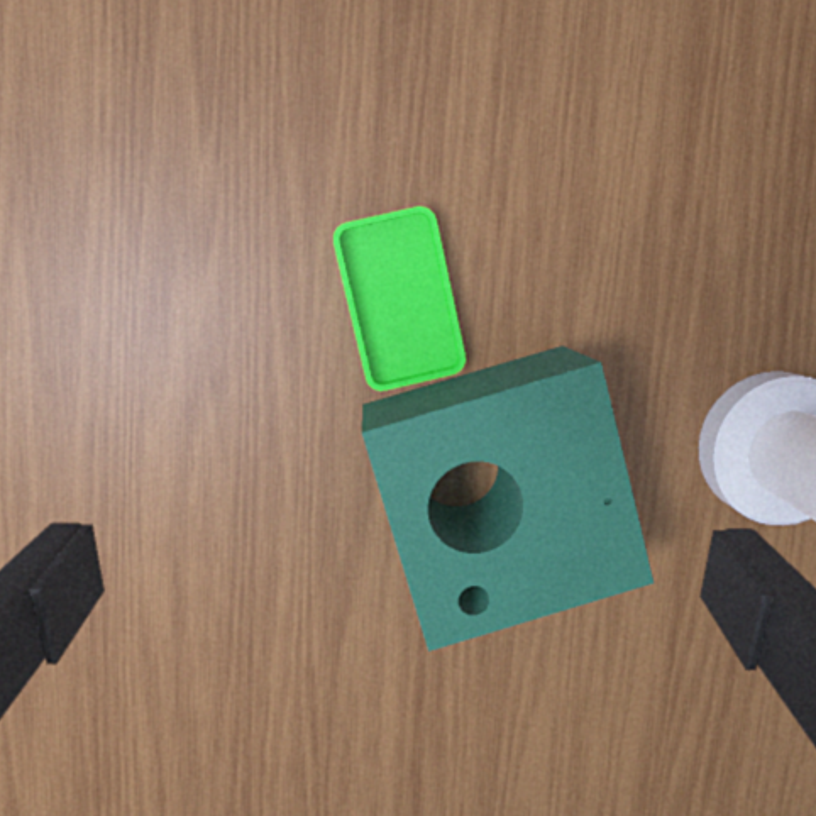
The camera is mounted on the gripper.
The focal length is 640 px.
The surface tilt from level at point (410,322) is 0°.
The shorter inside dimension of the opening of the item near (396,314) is 5.1 cm.
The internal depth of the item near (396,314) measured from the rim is 1.0 cm.
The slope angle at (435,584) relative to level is 0°.
